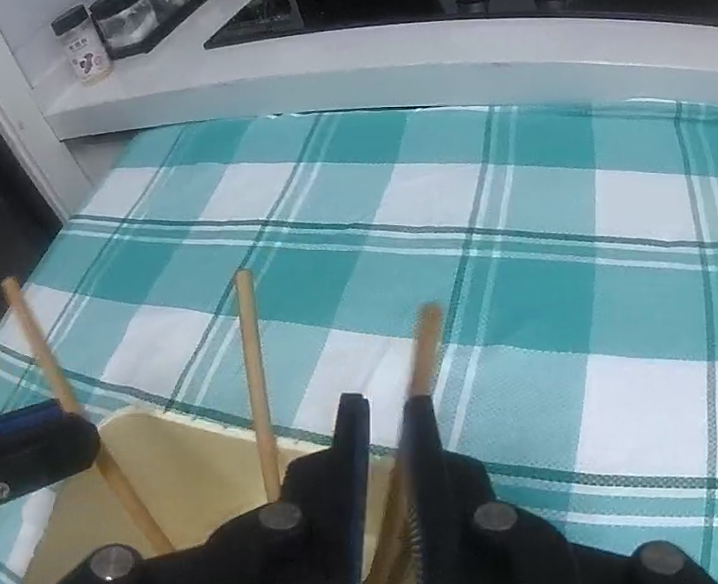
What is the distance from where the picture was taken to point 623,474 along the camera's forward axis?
25.3 centimetres

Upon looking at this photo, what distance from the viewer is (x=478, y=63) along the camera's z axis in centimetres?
43.9

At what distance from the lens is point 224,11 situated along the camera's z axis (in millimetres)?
704

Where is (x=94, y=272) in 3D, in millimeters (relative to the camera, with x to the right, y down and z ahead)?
(-251, -16, 474)

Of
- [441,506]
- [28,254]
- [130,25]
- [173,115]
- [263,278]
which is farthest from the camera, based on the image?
[28,254]

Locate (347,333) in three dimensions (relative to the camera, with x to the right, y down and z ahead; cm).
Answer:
(-0.8, 2.8, 35.9)

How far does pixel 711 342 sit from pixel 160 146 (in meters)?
0.575

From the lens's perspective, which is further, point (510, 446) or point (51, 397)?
point (51, 397)

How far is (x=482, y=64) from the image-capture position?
438 mm

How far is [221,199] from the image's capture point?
0.489 metres

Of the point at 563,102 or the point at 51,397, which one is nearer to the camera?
the point at 51,397

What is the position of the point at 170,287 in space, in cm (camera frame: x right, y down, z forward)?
(-15.6, -0.3, 43.1)

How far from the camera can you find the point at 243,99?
0.546m

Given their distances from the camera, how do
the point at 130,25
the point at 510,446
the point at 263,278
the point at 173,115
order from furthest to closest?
the point at 130,25 → the point at 173,115 → the point at 263,278 → the point at 510,446

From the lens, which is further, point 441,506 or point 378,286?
point 378,286

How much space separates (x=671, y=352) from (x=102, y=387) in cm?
39.7

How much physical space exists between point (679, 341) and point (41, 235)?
2.918 ft

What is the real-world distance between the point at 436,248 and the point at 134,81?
47.7cm

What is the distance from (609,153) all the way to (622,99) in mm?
63

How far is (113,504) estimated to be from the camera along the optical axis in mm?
202

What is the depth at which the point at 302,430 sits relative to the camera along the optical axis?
1.050ft

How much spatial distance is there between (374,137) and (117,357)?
0.974 ft

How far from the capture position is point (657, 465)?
25.0cm
